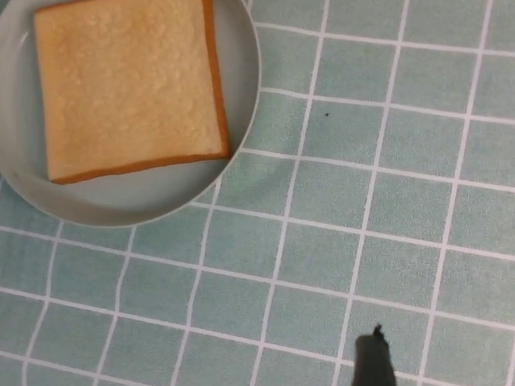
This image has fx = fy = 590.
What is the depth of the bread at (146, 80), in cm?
37.3
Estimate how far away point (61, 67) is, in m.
0.373
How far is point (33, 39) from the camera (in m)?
0.397
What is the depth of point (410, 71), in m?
0.359
